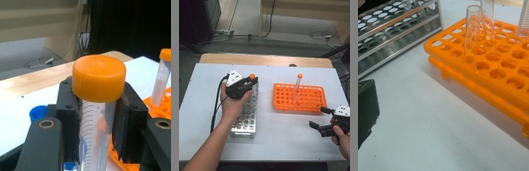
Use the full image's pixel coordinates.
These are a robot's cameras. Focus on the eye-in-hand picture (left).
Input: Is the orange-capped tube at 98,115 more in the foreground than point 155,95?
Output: yes
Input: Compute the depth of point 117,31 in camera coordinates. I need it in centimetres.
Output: 144.4 cm
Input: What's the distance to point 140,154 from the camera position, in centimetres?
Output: 8.4 cm
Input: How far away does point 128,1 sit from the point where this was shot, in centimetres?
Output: 132.6 cm
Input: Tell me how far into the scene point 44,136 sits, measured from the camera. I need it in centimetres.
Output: 6.5 cm
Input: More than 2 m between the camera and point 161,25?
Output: no
